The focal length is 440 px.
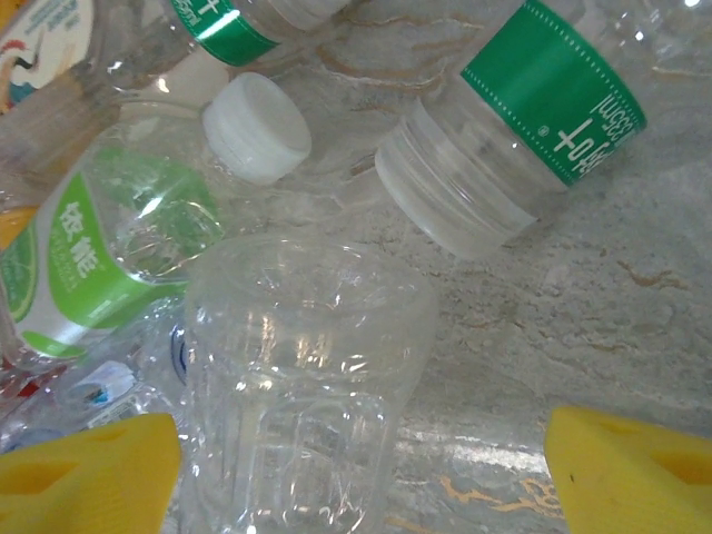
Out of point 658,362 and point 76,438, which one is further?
point 658,362

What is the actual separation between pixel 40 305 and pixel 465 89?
169mm

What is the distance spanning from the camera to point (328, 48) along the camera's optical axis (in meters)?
0.160

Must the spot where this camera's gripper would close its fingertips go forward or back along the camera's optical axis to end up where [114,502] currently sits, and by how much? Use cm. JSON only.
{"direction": "back", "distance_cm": 2.3}

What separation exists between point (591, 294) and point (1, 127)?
0.220 meters

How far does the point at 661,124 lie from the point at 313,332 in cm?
11.5

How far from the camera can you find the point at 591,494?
0.255 feet

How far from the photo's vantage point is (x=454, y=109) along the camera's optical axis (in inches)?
3.56

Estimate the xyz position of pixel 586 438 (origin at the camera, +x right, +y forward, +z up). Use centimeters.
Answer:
(4.2, 7.9, -3.1)

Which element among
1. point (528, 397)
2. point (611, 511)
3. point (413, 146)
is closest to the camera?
point (611, 511)

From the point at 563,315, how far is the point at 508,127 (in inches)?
2.51

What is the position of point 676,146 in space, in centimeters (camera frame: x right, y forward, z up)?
(8.1, 10.9, 3.1)

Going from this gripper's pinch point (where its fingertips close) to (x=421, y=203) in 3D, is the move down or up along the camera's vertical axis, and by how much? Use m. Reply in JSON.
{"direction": "up", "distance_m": 0.050}

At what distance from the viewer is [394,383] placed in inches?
5.81

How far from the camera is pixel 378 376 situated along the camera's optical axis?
14.7 centimetres

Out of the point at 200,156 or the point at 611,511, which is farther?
the point at 200,156

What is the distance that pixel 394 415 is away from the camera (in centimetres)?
15.1

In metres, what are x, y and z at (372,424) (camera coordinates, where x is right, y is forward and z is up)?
(0.005, 0.151, -0.055)

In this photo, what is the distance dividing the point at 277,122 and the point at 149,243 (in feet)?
0.192

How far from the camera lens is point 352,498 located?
0.510 feet

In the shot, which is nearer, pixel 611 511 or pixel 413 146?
pixel 611 511

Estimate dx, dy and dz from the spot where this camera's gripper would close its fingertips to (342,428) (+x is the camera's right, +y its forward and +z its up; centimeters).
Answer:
(-0.6, 5.7, -2.1)

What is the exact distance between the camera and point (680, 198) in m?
0.109

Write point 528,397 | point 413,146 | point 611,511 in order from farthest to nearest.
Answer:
1. point 528,397
2. point 413,146
3. point 611,511

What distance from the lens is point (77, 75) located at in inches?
5.61

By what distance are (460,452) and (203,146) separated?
13.1 centimetres

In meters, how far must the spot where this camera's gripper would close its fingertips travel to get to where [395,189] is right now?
0.054
